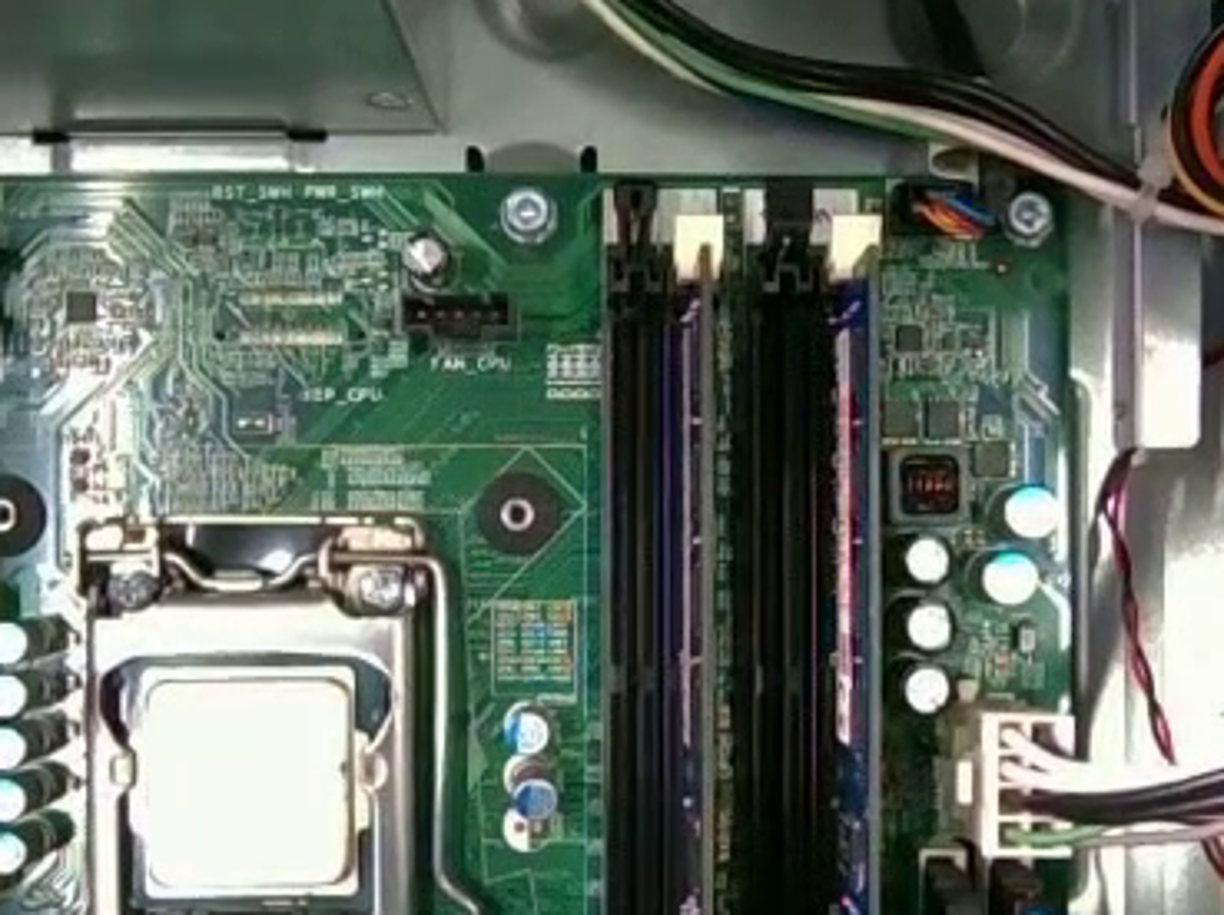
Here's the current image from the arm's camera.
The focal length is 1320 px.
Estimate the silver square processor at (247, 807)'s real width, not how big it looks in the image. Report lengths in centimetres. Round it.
3 cm, roughly.
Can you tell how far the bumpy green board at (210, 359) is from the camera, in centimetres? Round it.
I'd estimate 19 cm.
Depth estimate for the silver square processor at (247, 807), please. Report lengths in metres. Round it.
That's 0.19 m.
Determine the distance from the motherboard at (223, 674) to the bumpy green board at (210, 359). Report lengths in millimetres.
I get 46 mm.
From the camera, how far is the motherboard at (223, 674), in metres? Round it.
The motherboard at (223, 674) sits about 0.19 m away.
